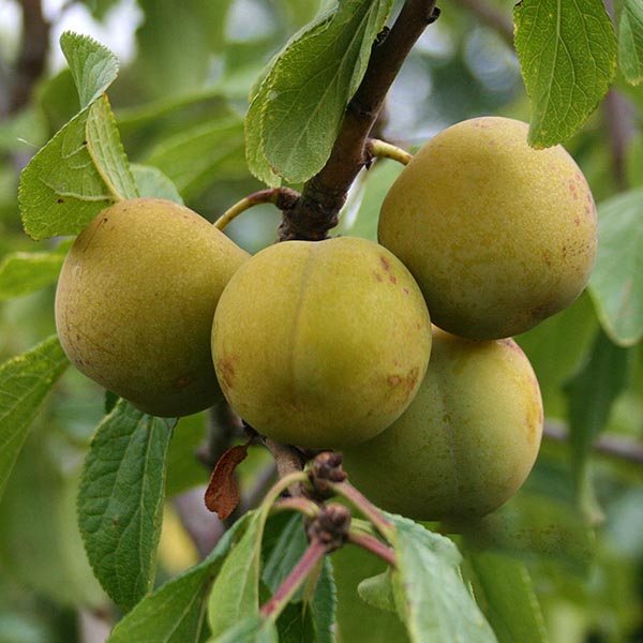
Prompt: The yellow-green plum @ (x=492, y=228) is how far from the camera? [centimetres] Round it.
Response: roughly 28 cm

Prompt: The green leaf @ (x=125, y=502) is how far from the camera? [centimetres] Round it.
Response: roughly 33 cm

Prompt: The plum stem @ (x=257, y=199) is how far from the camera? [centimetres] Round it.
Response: roughly 31 cm

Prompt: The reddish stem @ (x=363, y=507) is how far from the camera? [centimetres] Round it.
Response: roughly 26 cm

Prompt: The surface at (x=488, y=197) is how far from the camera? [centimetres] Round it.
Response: roughly 28 cm

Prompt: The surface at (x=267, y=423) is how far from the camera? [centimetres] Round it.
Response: roughly 27 cm

